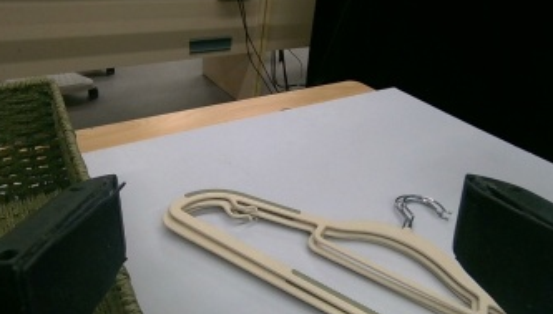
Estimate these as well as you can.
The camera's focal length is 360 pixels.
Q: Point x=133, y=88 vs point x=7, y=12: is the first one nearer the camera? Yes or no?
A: no
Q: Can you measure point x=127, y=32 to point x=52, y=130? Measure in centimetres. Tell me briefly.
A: Looks like 118.6 cm.
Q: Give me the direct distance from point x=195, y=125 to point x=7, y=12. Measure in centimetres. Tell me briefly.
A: Around 102.5 cm, point to point.
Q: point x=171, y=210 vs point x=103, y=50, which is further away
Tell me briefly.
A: Point x=103, y=50.
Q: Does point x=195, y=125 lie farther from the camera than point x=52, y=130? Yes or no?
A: yes
